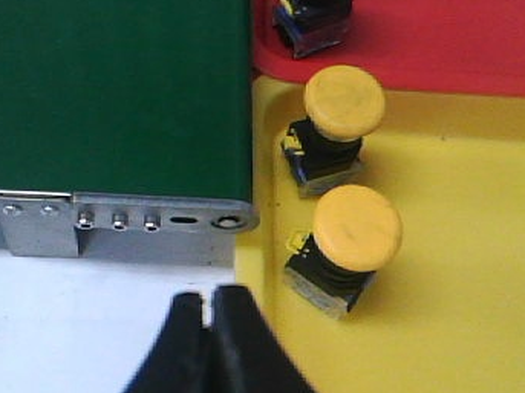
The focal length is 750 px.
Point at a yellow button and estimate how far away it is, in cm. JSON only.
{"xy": [355, 222], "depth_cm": 31.1}
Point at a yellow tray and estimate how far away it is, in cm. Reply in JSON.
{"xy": [515, 363], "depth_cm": 36.3}
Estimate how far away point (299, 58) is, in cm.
43.6
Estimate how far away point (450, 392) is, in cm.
35.4
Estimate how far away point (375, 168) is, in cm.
40.7
